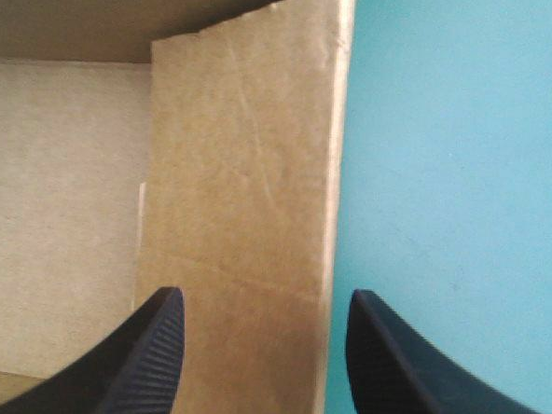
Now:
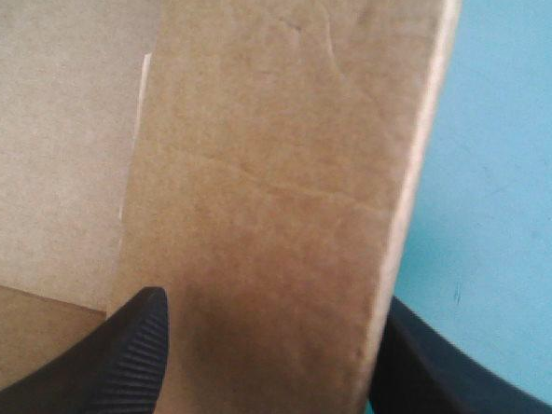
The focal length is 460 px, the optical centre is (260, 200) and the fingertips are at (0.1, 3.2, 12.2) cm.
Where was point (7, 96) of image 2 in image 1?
[26, 213]
